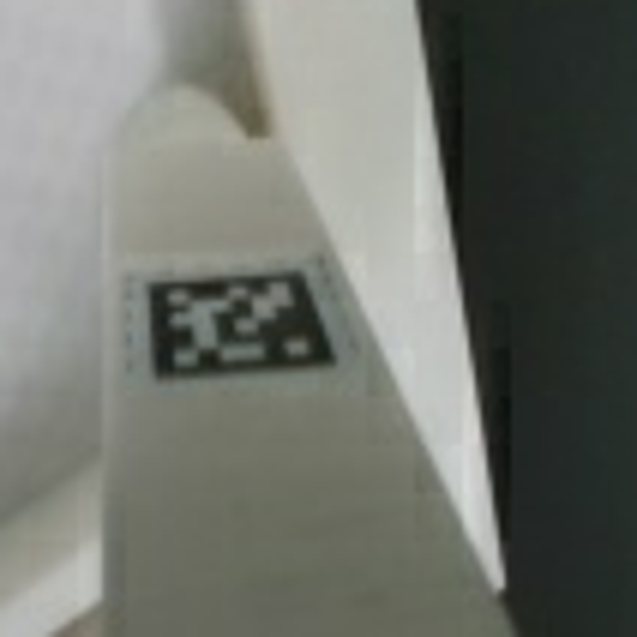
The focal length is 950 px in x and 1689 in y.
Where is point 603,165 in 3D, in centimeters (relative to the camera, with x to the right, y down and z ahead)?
(6.2, -1.9, 21.7)

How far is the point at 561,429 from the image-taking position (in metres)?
0.225

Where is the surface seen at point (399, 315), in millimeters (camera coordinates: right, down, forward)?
(15, 0, 181)

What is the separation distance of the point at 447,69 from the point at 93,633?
9.8 cm

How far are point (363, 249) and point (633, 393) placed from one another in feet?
0.274

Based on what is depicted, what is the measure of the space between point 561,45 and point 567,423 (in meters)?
0.049

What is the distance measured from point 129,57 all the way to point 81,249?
0.024 m

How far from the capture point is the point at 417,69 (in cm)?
17.4

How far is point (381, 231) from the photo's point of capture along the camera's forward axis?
17.8 centimetres

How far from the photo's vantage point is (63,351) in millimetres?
192

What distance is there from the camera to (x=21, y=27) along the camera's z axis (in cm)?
18.1

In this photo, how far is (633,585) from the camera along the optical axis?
0.774 ft

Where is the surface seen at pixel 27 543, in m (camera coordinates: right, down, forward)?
(-0.060, 0.026, 0.189)

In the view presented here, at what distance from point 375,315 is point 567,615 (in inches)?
3.23

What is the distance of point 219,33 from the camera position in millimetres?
190

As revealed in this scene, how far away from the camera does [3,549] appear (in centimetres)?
19.1

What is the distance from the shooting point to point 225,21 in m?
0.190

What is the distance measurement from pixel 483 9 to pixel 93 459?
0.321ft
